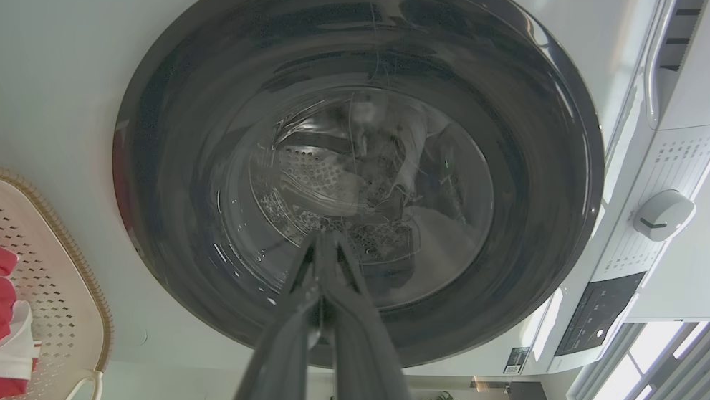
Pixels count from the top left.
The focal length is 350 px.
- What's the depth to the spot at <18, 60>, in mm?
- 306 mm
- What's farther from the viewpoint: the basket at <52, 279> or the spot at <497, 98>?
- The basket at <52, 279>
- Estimate depth: the spot at <491, 267>. I need it in mm.
- 402 mm
- Is the separation between the spot at <72, 391> and the camera under 200 mm? True or false?
- False
